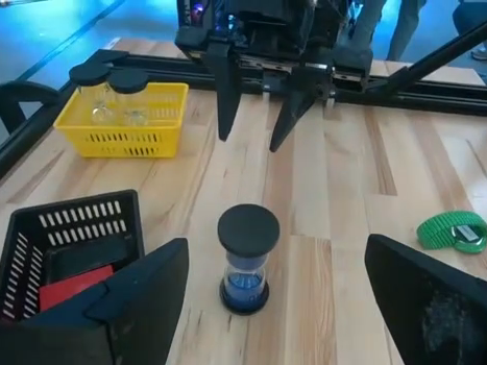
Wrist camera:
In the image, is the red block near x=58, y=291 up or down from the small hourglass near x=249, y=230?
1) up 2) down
2

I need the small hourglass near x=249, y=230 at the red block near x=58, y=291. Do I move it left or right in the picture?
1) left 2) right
1

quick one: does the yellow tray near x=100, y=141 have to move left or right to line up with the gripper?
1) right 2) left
1

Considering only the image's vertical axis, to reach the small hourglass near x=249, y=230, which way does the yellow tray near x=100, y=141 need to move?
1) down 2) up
1

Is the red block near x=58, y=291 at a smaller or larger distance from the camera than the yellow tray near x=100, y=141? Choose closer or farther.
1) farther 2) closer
2

